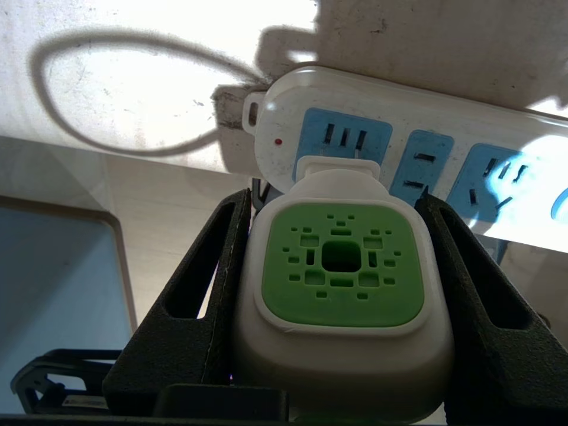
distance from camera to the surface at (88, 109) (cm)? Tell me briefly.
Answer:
The camera sees the surface at (88, 109) at a depth of 20.5 centimeters.
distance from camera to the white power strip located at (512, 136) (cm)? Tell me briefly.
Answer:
The camera sees the white power strip located at (512, 136) at a depth of 15.3 centimeters.
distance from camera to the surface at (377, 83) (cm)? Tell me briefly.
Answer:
The camera sees the surface at (377, 83) at a depth of 15.9 centimeters.
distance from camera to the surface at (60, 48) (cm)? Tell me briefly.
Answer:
The camera sees the surface at (60, 48) at a depth of 18.6 centimeters.
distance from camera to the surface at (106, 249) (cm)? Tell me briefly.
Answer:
The camera sees the surface at (106, 249) at a depth of 120.4 centimeters.
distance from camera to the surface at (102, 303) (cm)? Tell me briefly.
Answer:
The camera sees the surface at (102, 303) at a depth of 122.1 centimeters.
